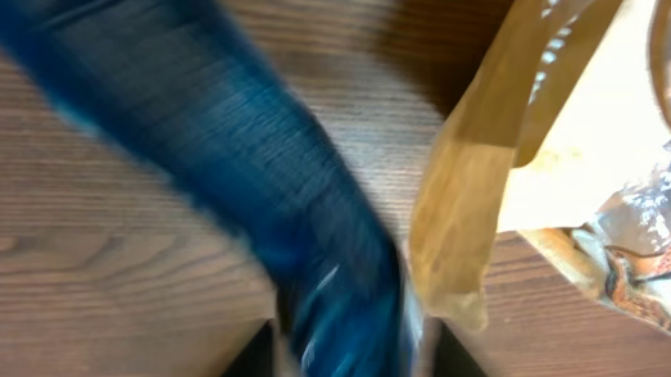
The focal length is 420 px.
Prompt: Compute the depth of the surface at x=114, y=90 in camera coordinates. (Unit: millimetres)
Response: 146 mm.

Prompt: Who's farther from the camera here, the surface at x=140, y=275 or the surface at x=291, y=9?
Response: The surface at x=140, y=275.

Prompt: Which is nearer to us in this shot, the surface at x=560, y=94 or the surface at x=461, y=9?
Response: The surface at x=560, y=94.

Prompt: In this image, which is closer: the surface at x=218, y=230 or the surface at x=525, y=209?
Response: The surface at x=525, y=209.

